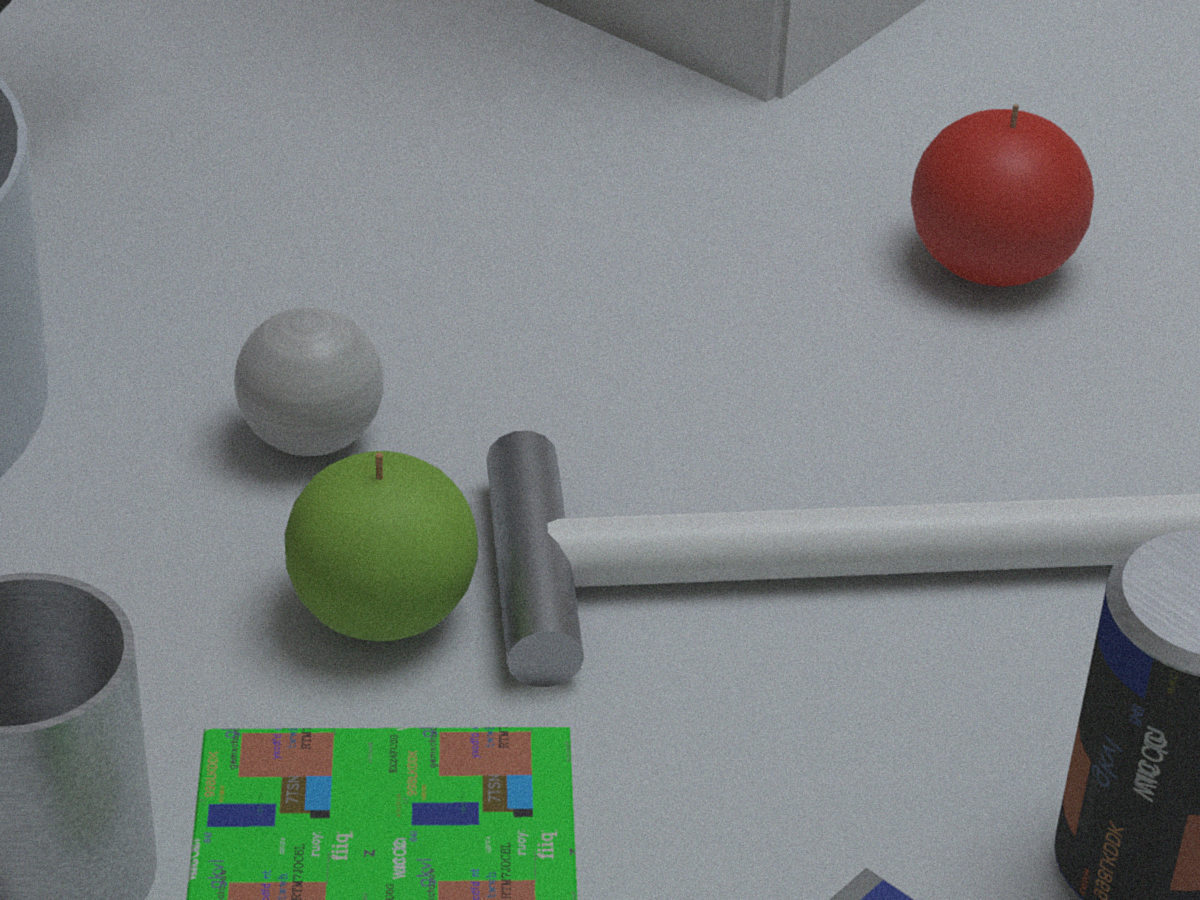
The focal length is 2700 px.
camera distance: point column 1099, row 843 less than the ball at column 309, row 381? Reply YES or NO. YES
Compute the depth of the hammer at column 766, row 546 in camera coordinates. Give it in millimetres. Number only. 973
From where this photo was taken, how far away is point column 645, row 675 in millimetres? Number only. 949
